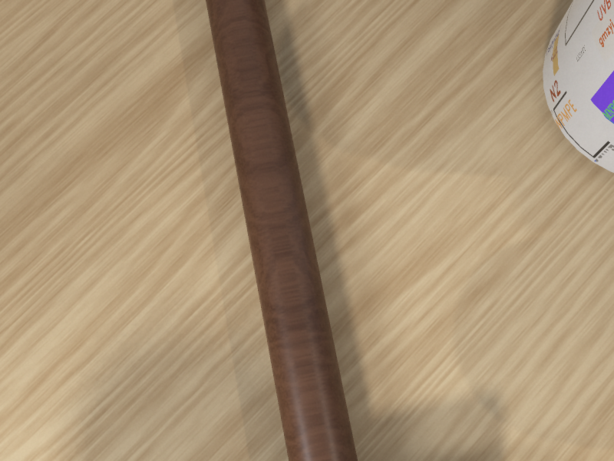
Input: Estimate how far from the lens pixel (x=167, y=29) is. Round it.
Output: 34 centimetres.
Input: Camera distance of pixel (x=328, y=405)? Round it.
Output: 27 centimetres.
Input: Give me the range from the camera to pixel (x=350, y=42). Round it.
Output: 33 centimetres.
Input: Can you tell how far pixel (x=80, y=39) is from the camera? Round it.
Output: 34 centimetres.
